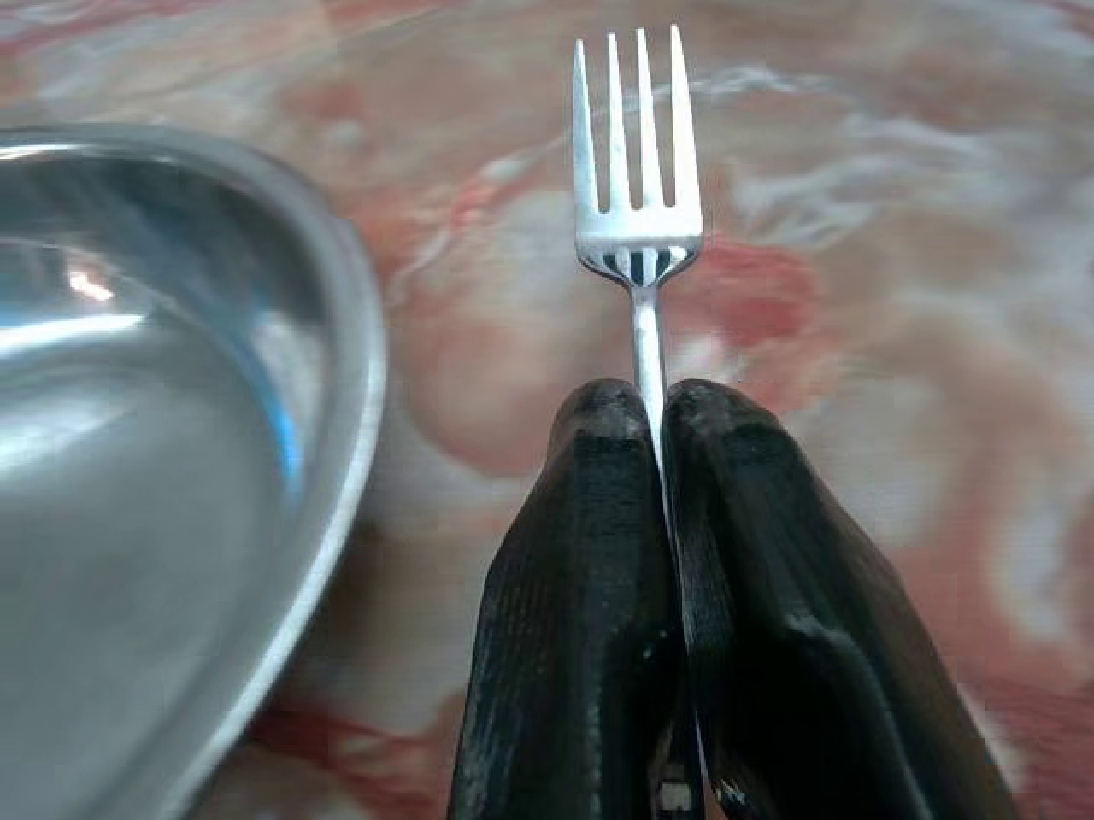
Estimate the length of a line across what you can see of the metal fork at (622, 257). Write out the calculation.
Actual size ≈ 2.1 cm
Edge pixels: (580, 259), (696, 255)
Size in the image = √((696 − 580)² + (259 − 255)²) = 116 px
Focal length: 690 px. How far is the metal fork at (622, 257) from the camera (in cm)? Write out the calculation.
Depth = focal length × actual size ÷ size in the image = 690 × 2.1 ÷ 116 = 12.5 cm
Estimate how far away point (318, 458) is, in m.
0.10
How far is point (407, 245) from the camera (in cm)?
19.6
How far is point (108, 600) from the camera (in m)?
0.12
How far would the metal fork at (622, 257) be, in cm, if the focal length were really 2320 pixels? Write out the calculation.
Depth = focal length × actual size ÷ size in the image = 2320 × 2.1 ÷ 116 = 42.0 cm
